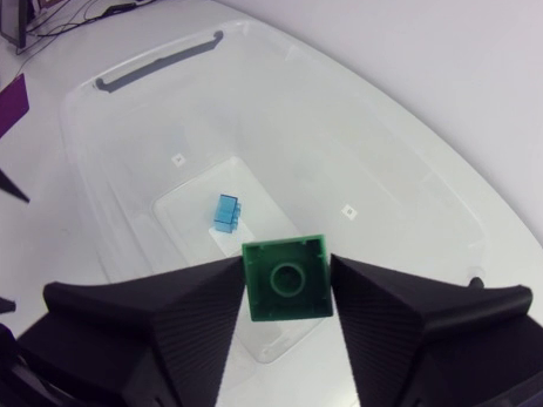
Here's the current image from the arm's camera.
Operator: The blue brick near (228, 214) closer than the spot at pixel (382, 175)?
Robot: no
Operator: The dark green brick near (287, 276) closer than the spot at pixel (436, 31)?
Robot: yes
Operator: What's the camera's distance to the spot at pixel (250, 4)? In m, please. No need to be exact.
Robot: I'd estimate 0.53 meters.
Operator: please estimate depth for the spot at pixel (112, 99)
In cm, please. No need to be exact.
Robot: 38 centimeters from the camera.
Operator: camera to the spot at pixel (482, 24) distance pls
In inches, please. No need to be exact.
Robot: It's roughly 9 inches from the lens.
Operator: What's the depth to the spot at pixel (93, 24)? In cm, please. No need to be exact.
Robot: About 52 centimeters from the camera.
